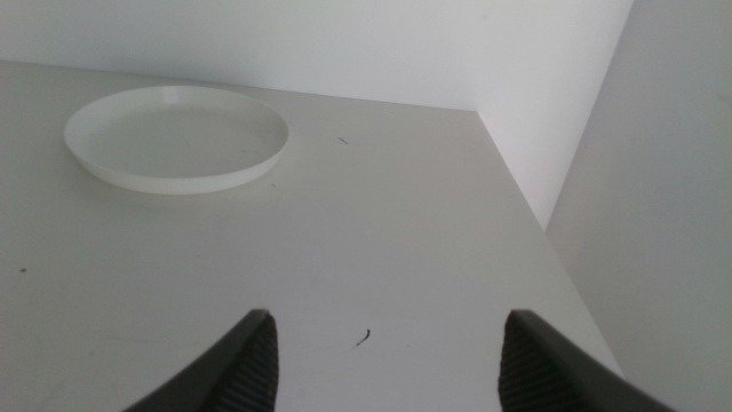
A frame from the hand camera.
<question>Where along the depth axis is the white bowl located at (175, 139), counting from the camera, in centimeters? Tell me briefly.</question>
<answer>48 cm from the camera.</answer>
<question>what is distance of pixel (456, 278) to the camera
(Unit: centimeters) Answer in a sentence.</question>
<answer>Pixel (456, 278) sits about 36 cm away.</answer>
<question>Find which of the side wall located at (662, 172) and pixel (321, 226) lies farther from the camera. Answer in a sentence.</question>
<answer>My answer is the side wall located at (662, 172).</answer>
